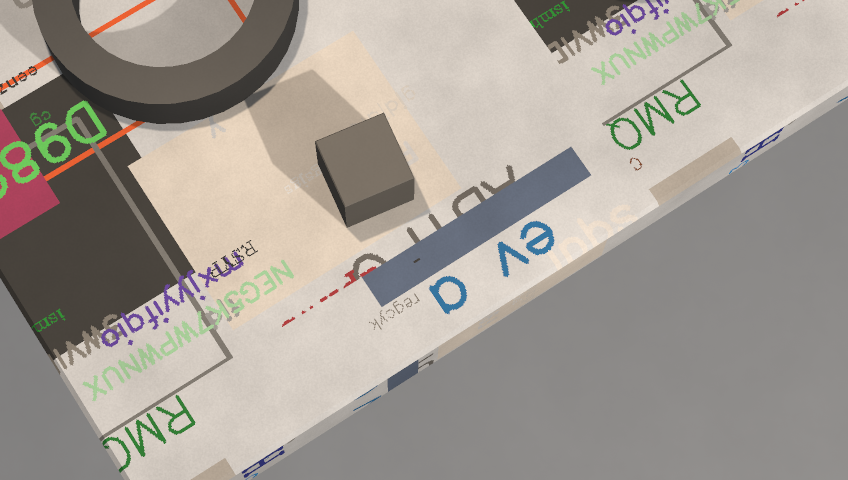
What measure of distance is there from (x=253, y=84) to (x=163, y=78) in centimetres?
3.8

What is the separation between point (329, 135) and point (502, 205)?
78mm

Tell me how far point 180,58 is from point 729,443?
95.1 cm

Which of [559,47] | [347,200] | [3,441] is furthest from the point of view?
[3,441]

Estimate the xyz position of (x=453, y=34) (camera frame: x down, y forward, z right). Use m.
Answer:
(-0.086, 0.831, 0.012)

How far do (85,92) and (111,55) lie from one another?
23 millimetres

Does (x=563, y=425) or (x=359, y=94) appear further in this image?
(x=563, y=425)

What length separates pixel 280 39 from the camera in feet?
2.651

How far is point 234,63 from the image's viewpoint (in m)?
0.801

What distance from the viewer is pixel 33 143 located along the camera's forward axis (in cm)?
81.7

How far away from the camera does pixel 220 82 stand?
799mm

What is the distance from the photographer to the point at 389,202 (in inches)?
31.49

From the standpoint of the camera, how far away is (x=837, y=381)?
5.543 ft

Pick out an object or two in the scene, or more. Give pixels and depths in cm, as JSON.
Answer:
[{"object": "cube", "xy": [365, 170], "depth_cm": 78.3}]

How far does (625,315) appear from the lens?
1.703 meters

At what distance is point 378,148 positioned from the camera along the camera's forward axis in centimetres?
78.6

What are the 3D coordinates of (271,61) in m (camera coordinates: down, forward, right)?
(-0.073, 0.813, -0.062)

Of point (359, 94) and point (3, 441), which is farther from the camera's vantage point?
point (3, 441)
